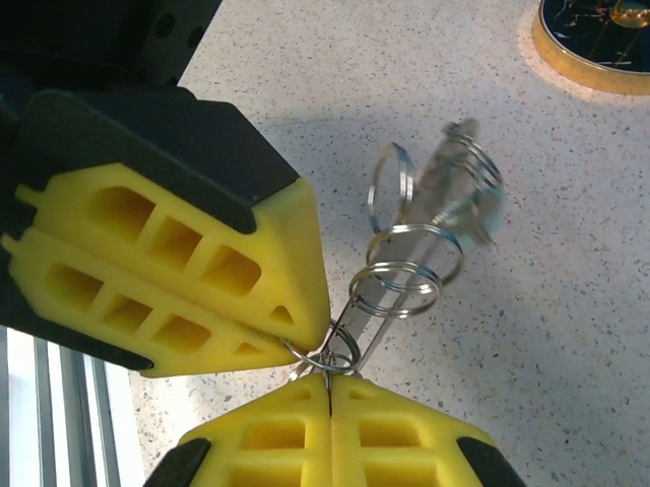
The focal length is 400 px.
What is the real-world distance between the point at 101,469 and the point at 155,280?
249 mm

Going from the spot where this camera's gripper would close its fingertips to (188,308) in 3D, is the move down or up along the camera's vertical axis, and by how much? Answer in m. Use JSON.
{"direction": "up", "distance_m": 0.022}

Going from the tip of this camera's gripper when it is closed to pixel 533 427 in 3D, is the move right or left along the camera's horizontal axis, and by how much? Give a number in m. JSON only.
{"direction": "right", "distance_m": 0.123}

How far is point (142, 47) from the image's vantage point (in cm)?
9.5

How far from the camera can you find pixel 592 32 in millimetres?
349

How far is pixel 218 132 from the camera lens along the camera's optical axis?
8.8cm

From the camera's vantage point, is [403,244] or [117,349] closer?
[117,349]

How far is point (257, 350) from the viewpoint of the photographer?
0.299 feet

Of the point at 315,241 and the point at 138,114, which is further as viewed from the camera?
the point at 315,241

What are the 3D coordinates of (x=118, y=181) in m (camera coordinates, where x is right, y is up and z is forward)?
(-0.035, 0.011, 0.067)

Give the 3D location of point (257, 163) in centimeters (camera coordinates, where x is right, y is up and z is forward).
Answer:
(-1.5, 1.9, 8.9)

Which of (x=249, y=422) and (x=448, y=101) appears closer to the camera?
(x=249, y=422)

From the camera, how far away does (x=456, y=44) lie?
0.391m

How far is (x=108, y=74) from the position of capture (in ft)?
0.294

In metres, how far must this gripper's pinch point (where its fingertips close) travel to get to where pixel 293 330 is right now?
0.019

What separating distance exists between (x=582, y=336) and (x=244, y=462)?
0.268 m

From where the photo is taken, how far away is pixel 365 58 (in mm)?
395

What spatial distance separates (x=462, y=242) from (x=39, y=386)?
32.2 centimetres

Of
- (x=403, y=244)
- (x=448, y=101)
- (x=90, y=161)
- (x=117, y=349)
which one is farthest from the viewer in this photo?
(x=448, y=101)

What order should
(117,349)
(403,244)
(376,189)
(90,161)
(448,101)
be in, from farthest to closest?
1. (448,101)
2. (376,189)
3. (403,244)
4. (117,349)
5. (90,161)

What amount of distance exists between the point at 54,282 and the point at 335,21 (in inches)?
17.10

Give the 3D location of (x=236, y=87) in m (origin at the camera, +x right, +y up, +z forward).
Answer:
(-0.090, 0.160, 0.396)

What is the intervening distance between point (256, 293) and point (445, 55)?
0.386 meters

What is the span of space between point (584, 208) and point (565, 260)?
49 millimetres

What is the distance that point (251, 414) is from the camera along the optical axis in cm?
7.1

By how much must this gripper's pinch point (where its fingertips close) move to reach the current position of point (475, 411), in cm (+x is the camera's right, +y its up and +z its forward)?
(9.1, -6.7, 15.1)

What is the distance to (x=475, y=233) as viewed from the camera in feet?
0.966
